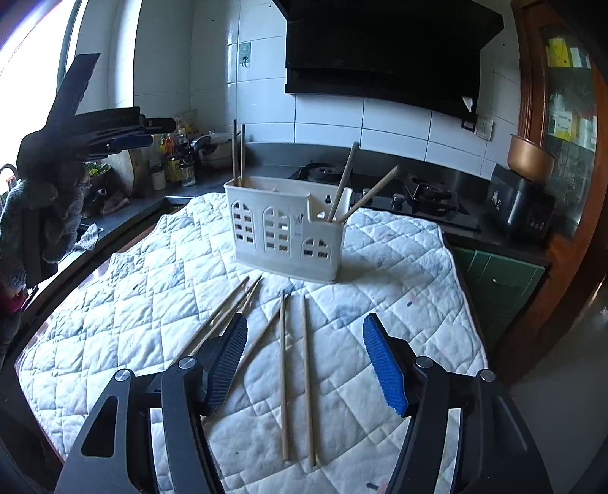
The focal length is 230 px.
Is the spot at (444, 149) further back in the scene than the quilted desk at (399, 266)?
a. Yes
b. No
a. Yes
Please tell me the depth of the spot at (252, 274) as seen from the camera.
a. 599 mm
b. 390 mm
b. 390 mm
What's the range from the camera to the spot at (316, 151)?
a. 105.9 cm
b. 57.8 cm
a. 105.9 cm
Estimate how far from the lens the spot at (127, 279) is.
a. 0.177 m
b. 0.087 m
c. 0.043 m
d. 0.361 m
d. 0.361 m
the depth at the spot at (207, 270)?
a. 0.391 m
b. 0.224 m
a. 0.391 m
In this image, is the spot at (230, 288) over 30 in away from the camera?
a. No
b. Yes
a. No
